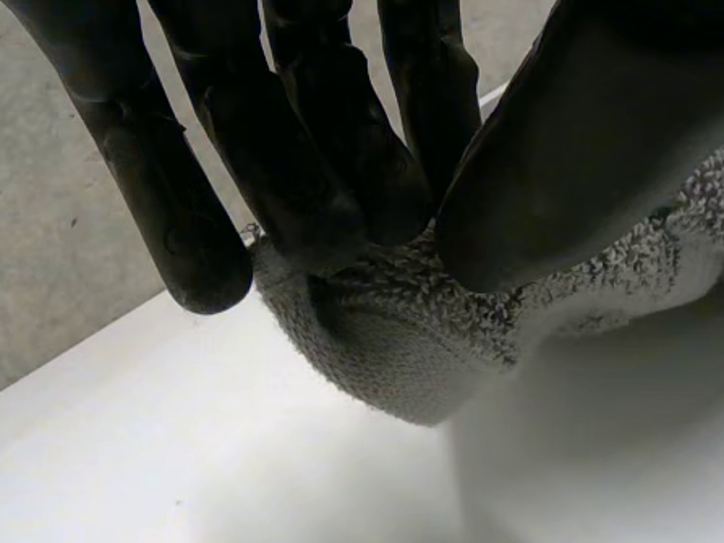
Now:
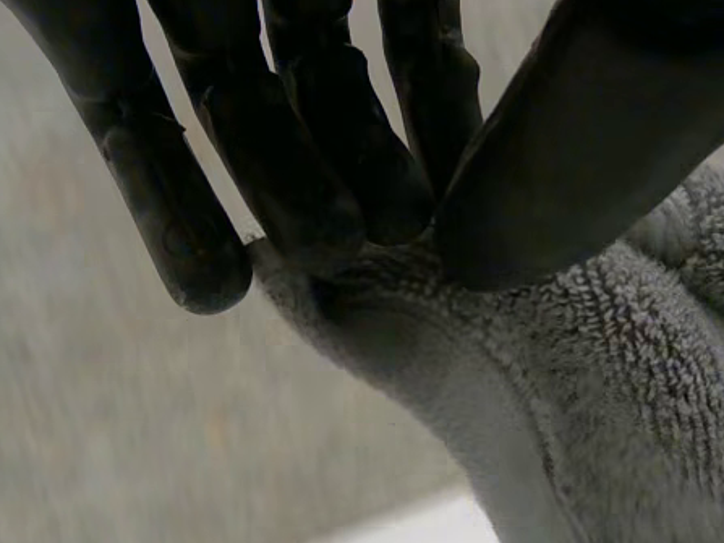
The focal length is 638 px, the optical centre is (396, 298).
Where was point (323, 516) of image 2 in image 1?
[88, 302]
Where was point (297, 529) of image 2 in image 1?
[62, 320]
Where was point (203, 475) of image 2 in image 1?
out of view
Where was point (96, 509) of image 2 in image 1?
out of view
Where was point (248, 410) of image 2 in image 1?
out of view
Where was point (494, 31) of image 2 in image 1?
out of view
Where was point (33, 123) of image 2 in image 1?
out of view
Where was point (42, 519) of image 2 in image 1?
out of view
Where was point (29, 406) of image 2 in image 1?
out of view
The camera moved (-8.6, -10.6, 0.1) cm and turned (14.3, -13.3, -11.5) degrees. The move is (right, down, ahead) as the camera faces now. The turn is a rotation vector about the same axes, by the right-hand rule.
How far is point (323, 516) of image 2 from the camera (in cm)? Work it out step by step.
Same point in image 1: (88, 302)
Lens distortion: small
Corrected for the turn = (88, 302) rotated by (-14.3, 13.3, 11.5) degrees = (240, 413)
Parallax in y = 413 - 516 = -103 px
Pixels from centre = 413 - 298 = 115 px
Depth = (focal length * move down - pixels from centre * move ahead) / parallax = (638 * (-10.6) - 115 * 0.1) / (-103) = (-6762.8 - 11.5) / (-103) = -6774.3 / (-103) = 65.8 cm
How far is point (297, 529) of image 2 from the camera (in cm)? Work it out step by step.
Same point in image 1: (62, 320)
Lens distortion: small
Corrected for the turn = (62, 320) rotated by (-14.3, 13.3, 11.5) degrees = (213, 425)
Parallax in y = 425 - 529 = -104 px
Pixels from centre = 425 - 298 = 127 px
Depth = (focal length * move down - pixels from centre * move ahead) / parallax = (638 * (-10.6) - 127 * 0.1) / (-104) = (-6762.8 - 12.7) / (-104) = -6775.5 / (-104) = 65.1 cm
